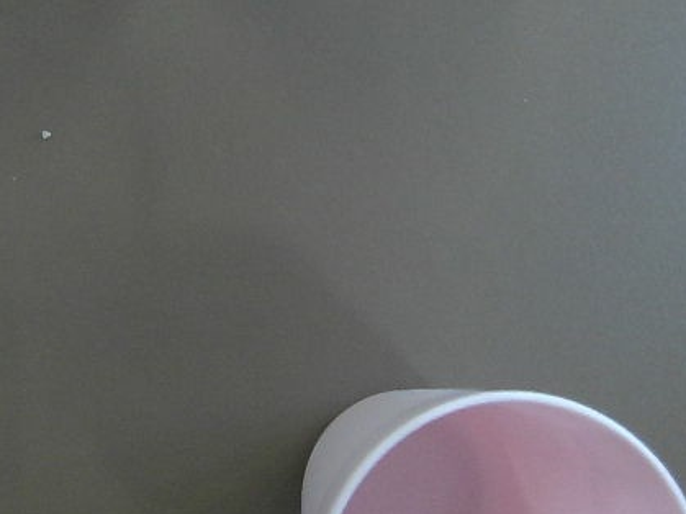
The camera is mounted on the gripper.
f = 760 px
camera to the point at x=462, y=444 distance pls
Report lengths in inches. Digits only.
8.8

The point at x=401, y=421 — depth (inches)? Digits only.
6.6

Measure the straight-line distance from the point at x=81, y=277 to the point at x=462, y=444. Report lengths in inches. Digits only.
4.6

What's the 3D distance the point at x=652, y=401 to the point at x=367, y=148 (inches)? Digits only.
4.6

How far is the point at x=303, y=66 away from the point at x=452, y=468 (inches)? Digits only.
4.9

